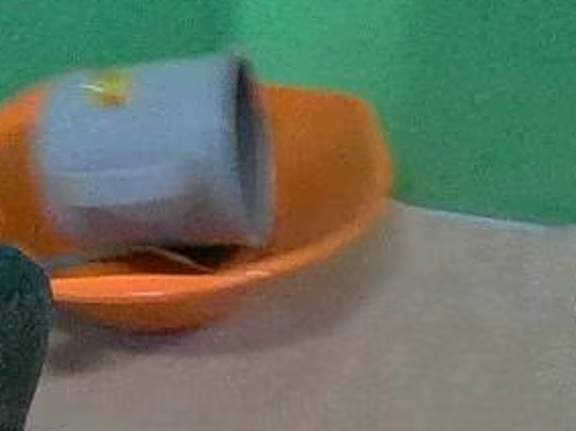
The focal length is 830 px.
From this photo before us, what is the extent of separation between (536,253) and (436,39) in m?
0.11

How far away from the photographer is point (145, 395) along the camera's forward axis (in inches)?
11.36

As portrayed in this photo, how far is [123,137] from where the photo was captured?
304mm

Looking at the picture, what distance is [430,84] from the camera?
1.146 feet

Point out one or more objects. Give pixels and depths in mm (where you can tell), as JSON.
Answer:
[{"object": "grey cup", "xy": [145, 155], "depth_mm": 299}, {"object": "orange bowl", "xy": [314, 200]}]

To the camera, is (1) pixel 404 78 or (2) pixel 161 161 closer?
(2) pixel 161 161

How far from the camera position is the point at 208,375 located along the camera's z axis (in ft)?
0.98

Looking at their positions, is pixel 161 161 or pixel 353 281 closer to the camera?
pixel 161 161

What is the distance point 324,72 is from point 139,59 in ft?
0.31

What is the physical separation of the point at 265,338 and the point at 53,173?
10.2 cm

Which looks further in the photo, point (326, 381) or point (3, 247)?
point (326, 381)

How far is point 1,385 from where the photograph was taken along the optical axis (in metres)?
0.08

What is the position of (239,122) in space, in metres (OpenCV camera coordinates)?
(-0.020, -0.038, 0.337)

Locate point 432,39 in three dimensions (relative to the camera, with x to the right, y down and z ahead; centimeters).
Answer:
(6.0, -7.3, 34.2)

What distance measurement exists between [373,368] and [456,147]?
0.11 metres

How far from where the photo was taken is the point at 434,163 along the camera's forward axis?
0.36 metres

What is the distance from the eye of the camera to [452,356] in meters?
0.31

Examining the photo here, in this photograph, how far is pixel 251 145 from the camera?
339mm
